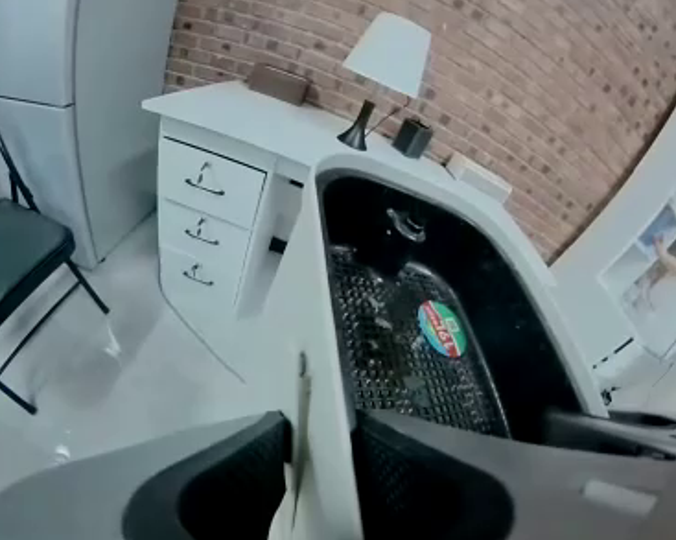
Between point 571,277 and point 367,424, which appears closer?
point 367,424

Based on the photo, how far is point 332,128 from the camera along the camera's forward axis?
87.5 cm

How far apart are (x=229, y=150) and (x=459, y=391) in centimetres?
68.0

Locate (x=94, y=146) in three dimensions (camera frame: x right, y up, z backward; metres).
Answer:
(-0.782, 0.412, -0.668)

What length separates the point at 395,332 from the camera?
181 mm

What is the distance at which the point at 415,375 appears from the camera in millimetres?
169

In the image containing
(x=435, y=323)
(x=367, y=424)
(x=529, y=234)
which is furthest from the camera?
(x=529, y=234)

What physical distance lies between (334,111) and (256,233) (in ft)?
2.065

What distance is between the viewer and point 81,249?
811 mm

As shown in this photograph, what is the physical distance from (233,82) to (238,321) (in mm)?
965

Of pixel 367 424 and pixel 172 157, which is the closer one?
pixel 367 424

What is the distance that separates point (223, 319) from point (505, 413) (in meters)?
1.052

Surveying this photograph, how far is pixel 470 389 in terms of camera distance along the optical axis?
17.9cm

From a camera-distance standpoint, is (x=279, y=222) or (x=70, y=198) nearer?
(x=70, y=198)

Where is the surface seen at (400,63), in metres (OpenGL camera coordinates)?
(0.162, 0.505, -0.590)

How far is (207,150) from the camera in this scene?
621 mm

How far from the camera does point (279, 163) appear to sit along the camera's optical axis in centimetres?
65.1

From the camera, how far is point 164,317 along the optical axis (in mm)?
938

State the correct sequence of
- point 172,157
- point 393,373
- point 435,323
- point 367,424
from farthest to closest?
point 172,157, point 435,323, point 393,373, point 367,424

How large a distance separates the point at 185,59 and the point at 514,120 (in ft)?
4.589

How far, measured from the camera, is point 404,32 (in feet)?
1.807

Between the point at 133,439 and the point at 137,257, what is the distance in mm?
782

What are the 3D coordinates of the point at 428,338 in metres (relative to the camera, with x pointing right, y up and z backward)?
(0.064, -0.048, -0.190)
